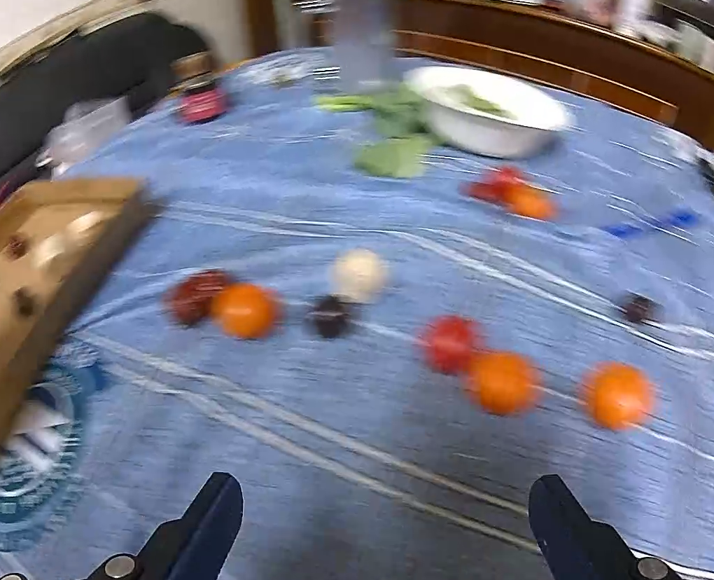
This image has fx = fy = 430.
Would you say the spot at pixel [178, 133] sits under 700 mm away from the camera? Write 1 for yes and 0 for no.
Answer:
1
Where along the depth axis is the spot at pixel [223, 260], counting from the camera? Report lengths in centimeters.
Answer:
29.8 cm.
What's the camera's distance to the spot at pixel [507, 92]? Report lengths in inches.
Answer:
16.1 in.
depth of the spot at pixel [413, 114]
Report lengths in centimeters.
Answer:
40.9 cm.
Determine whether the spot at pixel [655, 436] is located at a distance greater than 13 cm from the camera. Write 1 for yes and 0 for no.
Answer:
1
